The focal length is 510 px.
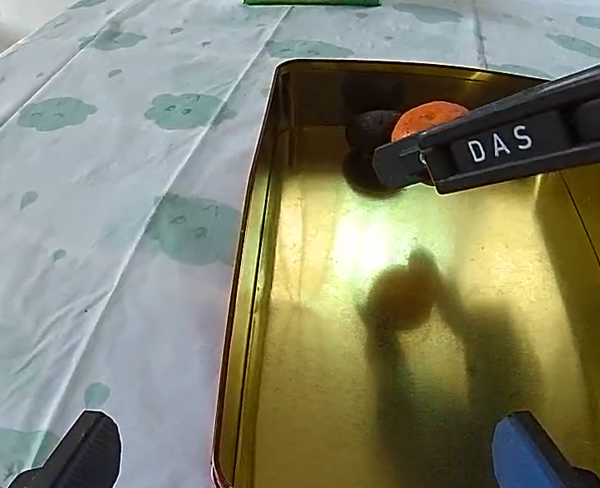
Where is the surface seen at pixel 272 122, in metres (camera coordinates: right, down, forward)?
(-0.014, -0.061, 0.251)

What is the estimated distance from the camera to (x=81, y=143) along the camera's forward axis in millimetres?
313

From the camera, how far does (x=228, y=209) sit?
26.5 cm

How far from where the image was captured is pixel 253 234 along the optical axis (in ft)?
0.625

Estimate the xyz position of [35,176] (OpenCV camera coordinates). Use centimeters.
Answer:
(-16.7, -4.4, 29.1)

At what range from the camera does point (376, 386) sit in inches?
7.70

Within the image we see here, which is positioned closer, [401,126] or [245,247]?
[245,247]

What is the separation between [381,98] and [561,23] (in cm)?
34.0

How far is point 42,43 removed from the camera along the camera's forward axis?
0.441 metres

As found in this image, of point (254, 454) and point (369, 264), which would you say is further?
point (369, 264)

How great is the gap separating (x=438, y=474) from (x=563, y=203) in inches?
7.10

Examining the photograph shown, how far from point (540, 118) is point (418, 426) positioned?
12.6cm

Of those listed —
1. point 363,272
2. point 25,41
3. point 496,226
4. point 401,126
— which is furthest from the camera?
point 25,41

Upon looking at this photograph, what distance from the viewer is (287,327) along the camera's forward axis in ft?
0.704

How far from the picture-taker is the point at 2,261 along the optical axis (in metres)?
0.243

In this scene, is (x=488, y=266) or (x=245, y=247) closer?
(x=245, y=247)

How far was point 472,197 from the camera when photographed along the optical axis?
272 mm

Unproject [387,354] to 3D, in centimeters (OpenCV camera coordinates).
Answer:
(3.6, 4.5, 20.5)

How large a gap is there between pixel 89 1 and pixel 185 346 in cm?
49.3

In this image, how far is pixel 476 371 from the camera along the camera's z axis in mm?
199

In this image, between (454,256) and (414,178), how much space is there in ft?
0.219

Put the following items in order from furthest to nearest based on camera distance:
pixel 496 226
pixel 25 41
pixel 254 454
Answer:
pixel 25 41
pixel 496 226
pixel 254 454

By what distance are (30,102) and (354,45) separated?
267mm
